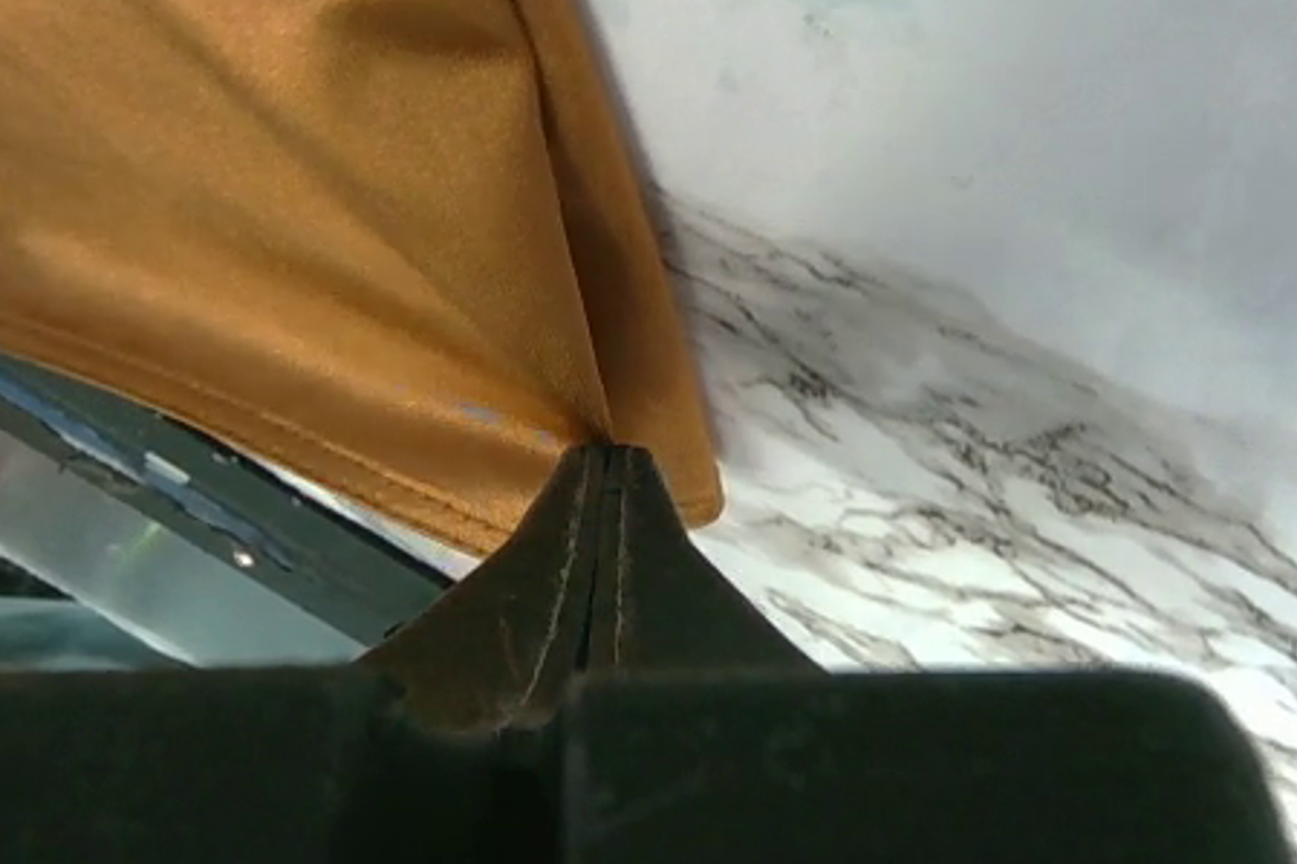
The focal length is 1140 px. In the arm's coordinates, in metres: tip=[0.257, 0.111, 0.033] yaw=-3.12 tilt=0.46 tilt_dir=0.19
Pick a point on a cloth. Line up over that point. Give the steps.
Cloth: at (151, 4)
Spot straight below the gripper: (655, 393)
Error right in the image ≈ -0.072 m
Error up in the image ≈ 0.041 m
Image right, in the arm's axes = (cos(yaw), sin(yaw)) = (cos(-3.12), sin(-3.12)) = (-1.000, -0.022)
Image up, in the arm's axes = (-sin(yaw), cos(yaw)) = (0.022, -1.000)
Move = error right * image right + error up * image up = -0.072 * (-1.000, -0.022) + 0.041 * (0.022, -1.000) = (0.073, -0.039) m
Target = tip + move = (0.257, 0.111) + (0.073, -0.039) = (0.330, 0.072) m
Distance to move = sqrt(0.073^2 + (-0.039)^2) = 0.083 m
Lined up already (within 0.02 m)? 0.083 >= 0.02, so no
